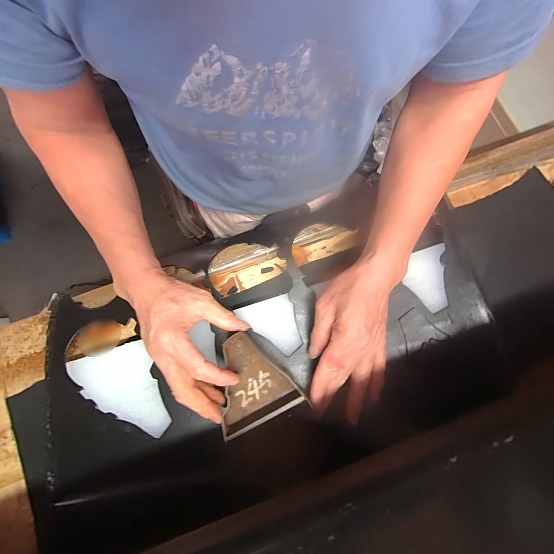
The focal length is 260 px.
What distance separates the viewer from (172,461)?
283 mm

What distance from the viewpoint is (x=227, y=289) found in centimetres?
36.2

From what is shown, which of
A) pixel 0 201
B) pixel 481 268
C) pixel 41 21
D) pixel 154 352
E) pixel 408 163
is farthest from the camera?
pixel 0 201

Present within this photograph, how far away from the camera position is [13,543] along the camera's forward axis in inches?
11.80

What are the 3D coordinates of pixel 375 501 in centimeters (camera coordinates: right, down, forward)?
(8.0, 18.3, 21.0)

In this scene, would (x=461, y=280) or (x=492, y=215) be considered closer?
(x=461, y=280)

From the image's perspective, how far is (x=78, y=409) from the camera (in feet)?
0.984

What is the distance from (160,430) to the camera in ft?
0.976

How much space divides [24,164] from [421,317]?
6.397ft

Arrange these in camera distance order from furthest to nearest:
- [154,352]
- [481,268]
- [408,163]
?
[481,268]
[408,163]
[154,352]

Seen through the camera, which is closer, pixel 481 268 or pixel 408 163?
pixel 408 163

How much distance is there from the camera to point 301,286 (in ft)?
1.055

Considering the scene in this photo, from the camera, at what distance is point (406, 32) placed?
0.567ft

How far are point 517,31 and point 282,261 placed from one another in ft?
0.998

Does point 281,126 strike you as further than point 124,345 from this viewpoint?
No

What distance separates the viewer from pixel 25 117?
264 mm

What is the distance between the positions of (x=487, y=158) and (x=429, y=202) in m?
0.189

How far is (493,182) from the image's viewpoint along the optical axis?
393 millimetres

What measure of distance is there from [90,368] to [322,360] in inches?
10.89

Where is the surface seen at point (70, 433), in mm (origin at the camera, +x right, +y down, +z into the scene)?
(-238, 180, 295)

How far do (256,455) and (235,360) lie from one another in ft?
0.321

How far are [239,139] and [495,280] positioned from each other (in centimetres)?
38.3

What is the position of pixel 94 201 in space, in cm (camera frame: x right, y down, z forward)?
(-20.4, -8.5, 28.6)
